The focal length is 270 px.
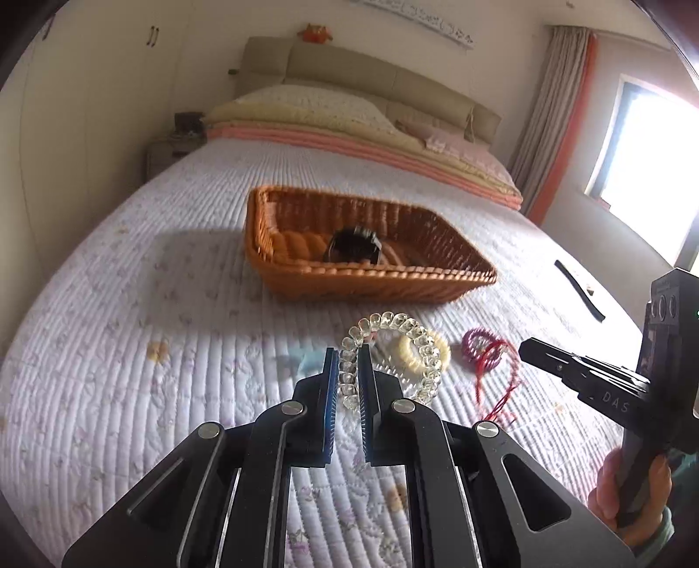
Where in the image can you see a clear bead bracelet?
(393, 326)

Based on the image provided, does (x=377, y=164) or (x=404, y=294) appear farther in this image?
(x=377, y=164)

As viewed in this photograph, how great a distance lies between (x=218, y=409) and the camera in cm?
15.3

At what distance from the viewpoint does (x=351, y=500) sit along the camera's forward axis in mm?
128

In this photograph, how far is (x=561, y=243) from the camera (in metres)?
1.594

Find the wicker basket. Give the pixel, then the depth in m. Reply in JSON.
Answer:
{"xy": [371, 280], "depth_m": 0.226}

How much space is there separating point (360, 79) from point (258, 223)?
5.304ft

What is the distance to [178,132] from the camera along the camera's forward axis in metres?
1.235

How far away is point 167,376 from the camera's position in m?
0.156

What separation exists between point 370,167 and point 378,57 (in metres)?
1.147

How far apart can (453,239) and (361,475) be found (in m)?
0.323

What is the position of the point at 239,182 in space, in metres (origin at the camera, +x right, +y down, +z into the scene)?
(-0.222, -0.214, 0.479)

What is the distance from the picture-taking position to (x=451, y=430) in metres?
0.066

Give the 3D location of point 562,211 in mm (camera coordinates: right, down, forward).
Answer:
(1688, -615, 1571)

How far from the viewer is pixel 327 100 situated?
96.8cm

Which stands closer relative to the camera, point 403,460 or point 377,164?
point 403,460

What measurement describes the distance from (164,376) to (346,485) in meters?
0.147

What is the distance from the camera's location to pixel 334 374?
95 mm

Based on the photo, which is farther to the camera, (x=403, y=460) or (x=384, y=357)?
(x=384, y=357)
